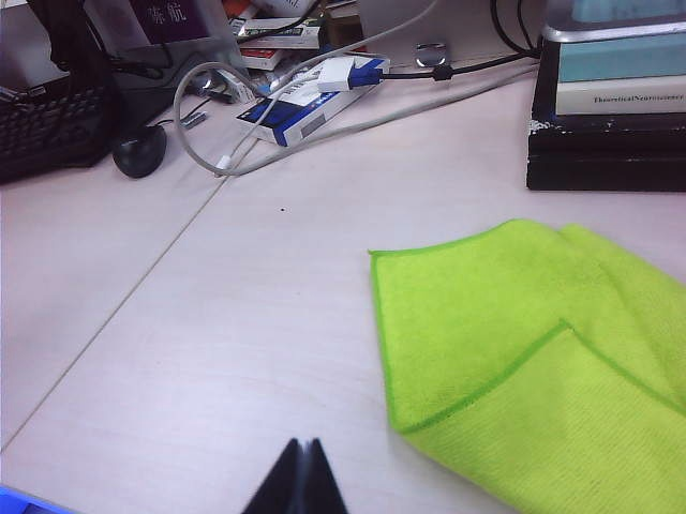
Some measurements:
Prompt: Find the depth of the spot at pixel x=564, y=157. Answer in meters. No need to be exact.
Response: It's about 0.39 meters away.

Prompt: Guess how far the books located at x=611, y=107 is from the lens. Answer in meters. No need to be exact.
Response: Roughly 0.38 meters.

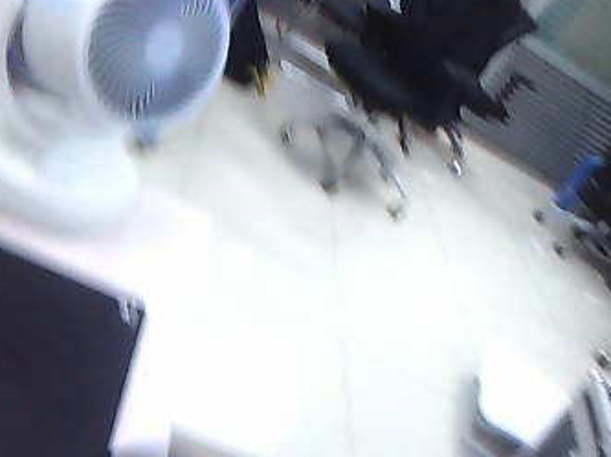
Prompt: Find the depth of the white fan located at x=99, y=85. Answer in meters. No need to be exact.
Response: It's about 0.89 meters away.

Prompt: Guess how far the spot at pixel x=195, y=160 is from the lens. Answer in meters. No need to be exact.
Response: Roughly 3.02 meters.

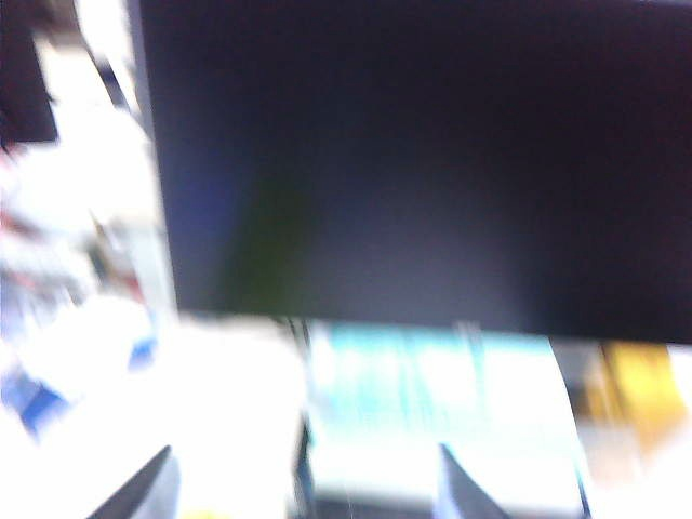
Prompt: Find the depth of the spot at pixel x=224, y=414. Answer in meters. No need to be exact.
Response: It's about 0.58 meters away.

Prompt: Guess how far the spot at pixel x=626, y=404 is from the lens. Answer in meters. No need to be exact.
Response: Roughly 0.49 meters.

